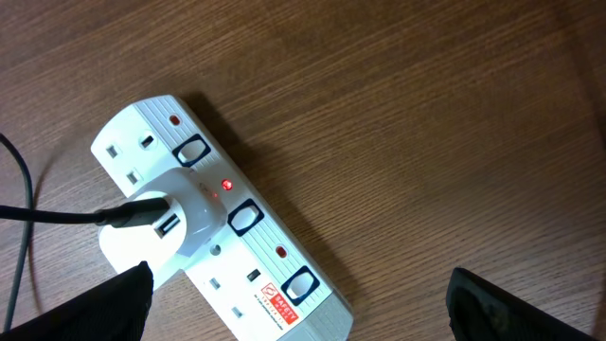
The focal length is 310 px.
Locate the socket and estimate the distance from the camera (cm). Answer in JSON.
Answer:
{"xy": [237, 236], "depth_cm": 19.0}

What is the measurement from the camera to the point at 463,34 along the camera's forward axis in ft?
0.650

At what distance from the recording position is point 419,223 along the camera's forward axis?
0.202 metres

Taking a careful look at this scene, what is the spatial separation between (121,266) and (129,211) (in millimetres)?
44

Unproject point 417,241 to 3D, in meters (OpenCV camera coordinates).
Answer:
(0.077, 0.047, 0.202)

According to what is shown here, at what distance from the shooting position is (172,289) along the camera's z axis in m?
0.221

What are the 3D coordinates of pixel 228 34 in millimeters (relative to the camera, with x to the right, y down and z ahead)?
(-50, -95, 215)

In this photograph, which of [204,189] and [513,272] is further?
[513,272]

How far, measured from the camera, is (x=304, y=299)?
0.186 m

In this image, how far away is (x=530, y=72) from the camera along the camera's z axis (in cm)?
19.3

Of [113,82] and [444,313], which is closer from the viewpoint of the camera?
[444,313]

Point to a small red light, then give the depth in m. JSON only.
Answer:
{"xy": [225, 185], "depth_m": 0.196}

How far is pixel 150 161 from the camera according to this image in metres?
0.196

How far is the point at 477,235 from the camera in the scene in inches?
7.78

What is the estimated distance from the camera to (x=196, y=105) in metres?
0.219

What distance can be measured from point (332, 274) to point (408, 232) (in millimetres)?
58

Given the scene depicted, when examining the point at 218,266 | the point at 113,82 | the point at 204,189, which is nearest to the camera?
the point at 204,189

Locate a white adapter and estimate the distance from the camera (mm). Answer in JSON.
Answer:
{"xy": [162, 227], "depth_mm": 153}

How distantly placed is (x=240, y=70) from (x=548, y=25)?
20.1 centimetres

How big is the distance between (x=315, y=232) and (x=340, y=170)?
0.148 ft
